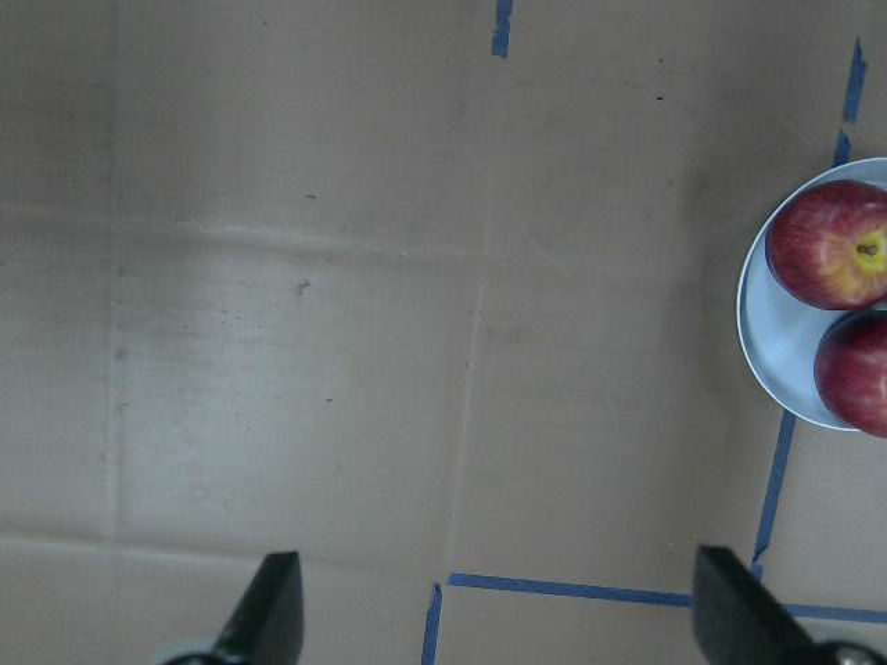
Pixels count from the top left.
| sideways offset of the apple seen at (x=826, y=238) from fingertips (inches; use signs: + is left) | -8.2 |
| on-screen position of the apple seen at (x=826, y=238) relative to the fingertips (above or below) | above |
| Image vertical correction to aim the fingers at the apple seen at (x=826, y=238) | up |
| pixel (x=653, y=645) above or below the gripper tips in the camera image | below |
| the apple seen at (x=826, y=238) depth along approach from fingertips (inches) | 8.9 |
